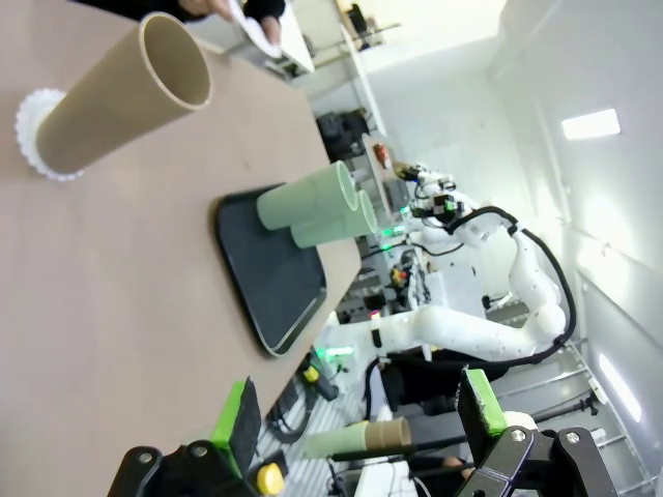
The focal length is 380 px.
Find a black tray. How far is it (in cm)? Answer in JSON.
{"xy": [280, 282], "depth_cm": 65.2}
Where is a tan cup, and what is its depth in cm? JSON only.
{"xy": [152, 78], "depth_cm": 20.8}
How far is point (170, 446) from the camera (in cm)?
32.4
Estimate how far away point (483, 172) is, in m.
4.526
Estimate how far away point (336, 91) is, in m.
3.864
